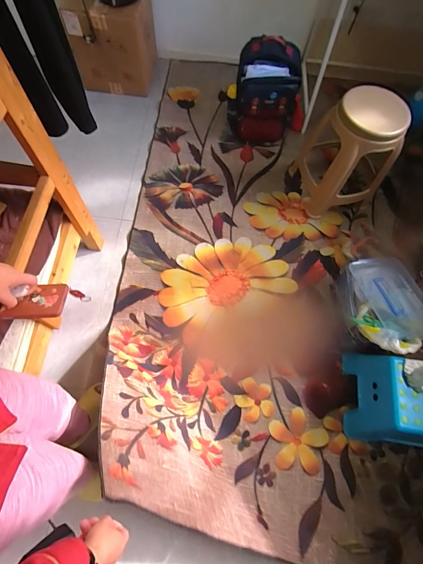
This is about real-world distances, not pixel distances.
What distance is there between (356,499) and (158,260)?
1.209m

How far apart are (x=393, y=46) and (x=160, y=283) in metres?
1.645

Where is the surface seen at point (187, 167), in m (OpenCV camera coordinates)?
(-0.128, -0.598, 1.563)

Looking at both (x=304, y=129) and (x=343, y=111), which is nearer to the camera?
(x=343, y=111)

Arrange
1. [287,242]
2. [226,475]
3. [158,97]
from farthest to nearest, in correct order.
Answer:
[158,97], [287,242], [226,475]

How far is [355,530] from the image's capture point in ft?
3.305

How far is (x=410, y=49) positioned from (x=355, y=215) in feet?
2.882

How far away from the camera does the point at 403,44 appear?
1496mm

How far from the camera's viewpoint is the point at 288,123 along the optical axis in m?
1.562

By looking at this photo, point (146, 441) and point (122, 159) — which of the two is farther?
point (122, 159)

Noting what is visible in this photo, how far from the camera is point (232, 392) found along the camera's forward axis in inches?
44.97

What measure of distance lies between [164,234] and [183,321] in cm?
43.0

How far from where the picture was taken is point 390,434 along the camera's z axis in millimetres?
1001

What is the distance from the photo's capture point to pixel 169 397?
110.0 centimetres

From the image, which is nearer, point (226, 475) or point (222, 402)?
point (226, 475)

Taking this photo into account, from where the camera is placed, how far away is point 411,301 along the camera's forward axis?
3.626ft

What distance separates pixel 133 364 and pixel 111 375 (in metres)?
0.147

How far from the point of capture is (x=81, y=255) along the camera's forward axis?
136.7cm

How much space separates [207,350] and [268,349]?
249 mm

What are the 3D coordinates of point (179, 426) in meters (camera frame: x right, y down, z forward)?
(-0.110, 0.503, 1.010)

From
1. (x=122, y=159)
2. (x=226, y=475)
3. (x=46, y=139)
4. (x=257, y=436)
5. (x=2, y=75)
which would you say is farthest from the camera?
(x=122, y=159)

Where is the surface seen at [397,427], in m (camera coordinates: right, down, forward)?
(0.596, 0.466, 0.938)

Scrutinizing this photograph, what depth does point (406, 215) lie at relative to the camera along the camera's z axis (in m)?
1.508
